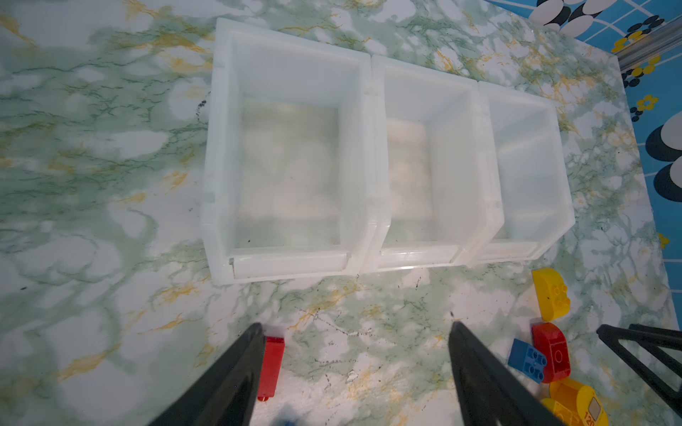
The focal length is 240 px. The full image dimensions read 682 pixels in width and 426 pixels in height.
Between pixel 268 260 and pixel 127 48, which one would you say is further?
pixel 127 48

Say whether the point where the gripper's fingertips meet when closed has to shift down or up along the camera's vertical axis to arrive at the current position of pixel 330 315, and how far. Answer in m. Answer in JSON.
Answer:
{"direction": "down", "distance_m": 0.059}

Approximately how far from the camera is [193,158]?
22.1cm

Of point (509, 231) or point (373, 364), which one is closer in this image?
point (373, 364)

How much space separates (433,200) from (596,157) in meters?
0.38

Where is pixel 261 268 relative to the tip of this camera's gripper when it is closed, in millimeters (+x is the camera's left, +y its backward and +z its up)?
(74, -94, -1)

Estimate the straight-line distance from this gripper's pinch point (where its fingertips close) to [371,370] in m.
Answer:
0.19

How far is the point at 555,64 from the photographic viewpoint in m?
0.44

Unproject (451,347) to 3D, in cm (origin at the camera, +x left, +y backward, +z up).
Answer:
(-3.7, -9.2, -5.4)

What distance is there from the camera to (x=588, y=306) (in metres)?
0.36

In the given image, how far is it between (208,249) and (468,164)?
9.47 inches

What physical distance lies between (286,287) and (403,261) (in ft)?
0.38

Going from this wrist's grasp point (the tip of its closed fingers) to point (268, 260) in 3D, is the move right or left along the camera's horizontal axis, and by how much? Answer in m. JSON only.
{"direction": "left", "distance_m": 0.068}

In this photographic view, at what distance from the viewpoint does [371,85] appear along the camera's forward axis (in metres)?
0.20

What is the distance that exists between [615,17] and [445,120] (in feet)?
1.70

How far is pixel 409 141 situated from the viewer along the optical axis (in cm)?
30.1

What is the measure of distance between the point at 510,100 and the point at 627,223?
39.2 cm

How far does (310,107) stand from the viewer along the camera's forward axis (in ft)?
0.87

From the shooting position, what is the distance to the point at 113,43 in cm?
21.4

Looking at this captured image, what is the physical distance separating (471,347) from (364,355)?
7.73 inches

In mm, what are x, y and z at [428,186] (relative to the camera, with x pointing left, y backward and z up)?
(-91, -299, 13)

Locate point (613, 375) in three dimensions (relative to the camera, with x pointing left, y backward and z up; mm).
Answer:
(-385, -356, -250)

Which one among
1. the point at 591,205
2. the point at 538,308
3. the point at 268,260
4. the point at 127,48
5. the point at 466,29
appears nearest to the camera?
the point at 268,260

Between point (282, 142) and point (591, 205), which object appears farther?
point (591, 205)

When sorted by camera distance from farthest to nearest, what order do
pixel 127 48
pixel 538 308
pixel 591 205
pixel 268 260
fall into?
pixel 591 205, pixel 538 308, pixel 127 48, pixel 268 260

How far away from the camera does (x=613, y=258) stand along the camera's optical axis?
0.40 metres

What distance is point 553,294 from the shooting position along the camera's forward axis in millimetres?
318
